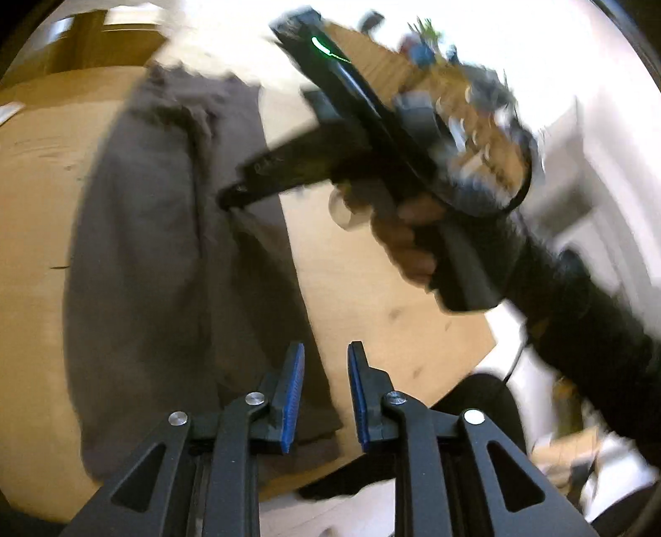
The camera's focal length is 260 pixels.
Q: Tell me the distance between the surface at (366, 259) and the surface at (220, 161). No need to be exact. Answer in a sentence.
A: They're about 21 centimetres apart.
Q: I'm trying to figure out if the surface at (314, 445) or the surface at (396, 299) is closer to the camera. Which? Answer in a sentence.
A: The surface at (314, 445) is the nearer one.
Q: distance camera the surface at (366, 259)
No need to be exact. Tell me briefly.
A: 31 centimetres, roughly.
